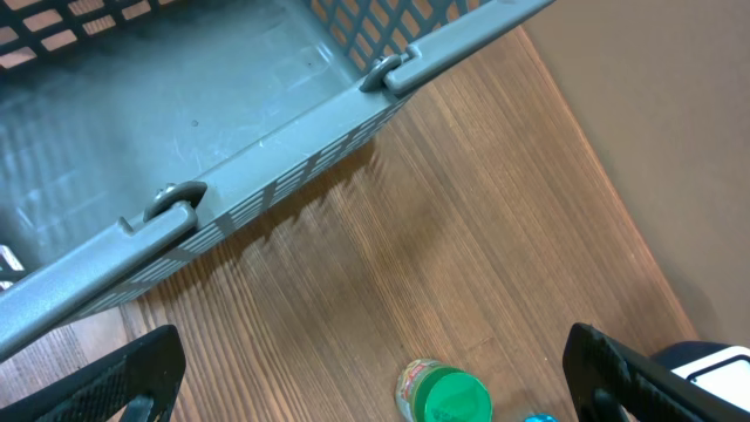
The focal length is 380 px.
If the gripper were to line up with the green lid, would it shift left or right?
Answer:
right
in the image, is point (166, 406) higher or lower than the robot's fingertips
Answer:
lower
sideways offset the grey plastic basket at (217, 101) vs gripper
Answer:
0.164 m to the left
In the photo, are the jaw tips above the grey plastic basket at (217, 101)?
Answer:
no
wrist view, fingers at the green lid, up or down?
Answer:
down
